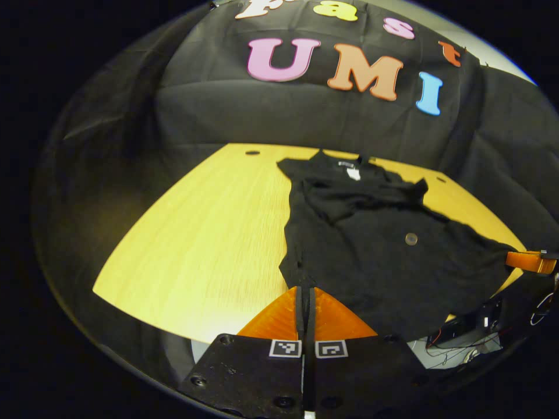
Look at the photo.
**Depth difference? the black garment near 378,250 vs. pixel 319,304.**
12.0 cm.

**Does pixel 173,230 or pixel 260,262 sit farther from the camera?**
Pixel 173,230.

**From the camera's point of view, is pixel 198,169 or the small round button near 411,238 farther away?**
Pixel 198,169.

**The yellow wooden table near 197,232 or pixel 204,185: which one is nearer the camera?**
The yellow wooden table near 197,232.

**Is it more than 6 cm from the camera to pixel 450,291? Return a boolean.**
True

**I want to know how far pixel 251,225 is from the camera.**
28.5 cm.

